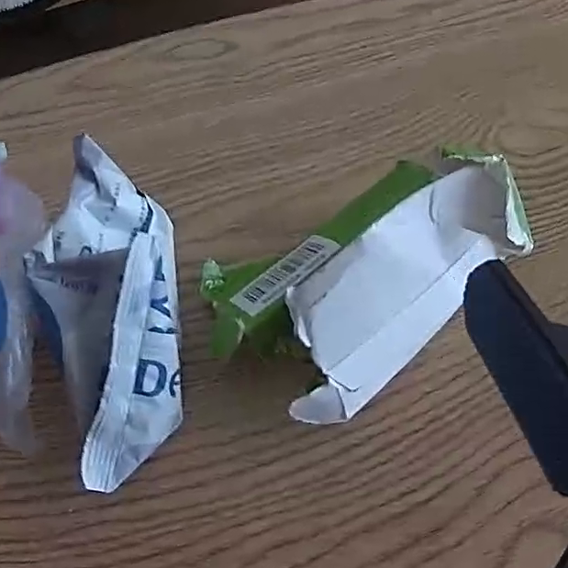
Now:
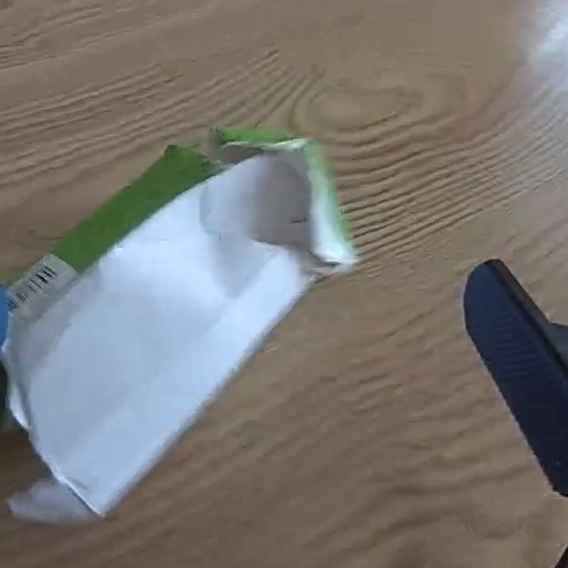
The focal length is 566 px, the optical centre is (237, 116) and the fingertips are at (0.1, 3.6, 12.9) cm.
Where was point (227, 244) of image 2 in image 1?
[446, 230]
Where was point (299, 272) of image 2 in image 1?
[496, 252]
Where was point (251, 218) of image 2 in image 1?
[463, 212]
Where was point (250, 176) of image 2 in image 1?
[463, 181]
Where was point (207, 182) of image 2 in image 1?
[434, 183]
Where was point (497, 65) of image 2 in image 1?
out of view
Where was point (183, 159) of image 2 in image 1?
[413, 169]
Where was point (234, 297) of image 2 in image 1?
[452, 266]
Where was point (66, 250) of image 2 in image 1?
[328, 231]
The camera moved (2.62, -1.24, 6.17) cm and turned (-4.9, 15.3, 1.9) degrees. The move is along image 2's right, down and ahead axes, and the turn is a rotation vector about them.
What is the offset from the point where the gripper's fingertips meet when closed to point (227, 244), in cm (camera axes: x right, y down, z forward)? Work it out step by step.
In image 1: (446, 230)
Lens distortion: large, but it has little effect on this depth
Corrected for the turn = (446, 230) rotated by (4.9, -15.3, -1.9) degrees = (287, 171)
Parallax in y = 171 - 244 = -73 px
Pixels from centre = 171 - 116 = 55 px
Depth = (focal length * move down - pixels from centre * move ahead) / parallax = (566 * (-1.24) - 55 * 6.17) / (-73) = (-701.84 - 339.35) / (-73) = -1041.19 / (-73) = 14.3 cm
Right of the camera = (x - centre x) * depth / focal length = (227 - 237) * 14.3 / 566 = -0.3 cm
Down from the camera = (y - centre y) * depth / focal length = (244 - 116) * 14.3 / 566 = 3.2 cm
Offset = (right, down, depth) - fingertips = (-0.3, 3.2, 14.3) - (0.1, 3.6, 12.9) = (-0.4, -0.4, 1.4) cm
If I closed now, would that point be between the fingertips? maybe
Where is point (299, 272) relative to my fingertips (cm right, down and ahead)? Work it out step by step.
In image 1: (496, 252)
Lens distortion: too large to triangulate
Estimated depth ~ 15.3 cm
Right of the camera = (x - centre x) * depth / focal length = (299 - 237) * 15.3 / 566 = 1.7 cm
Down from the camera = (y - centre y) * depth / focal length = (272 - 116) * 15.3 / 566 = 4.2 cm
Offset = (right, down, depth) - fingertips = (1.7, 4.2, 15.3) - (0.1, 3.6, 12.9) = (1.6, 0.6, 2.4) cm
If I closed now, would that point be between the fingertips? no
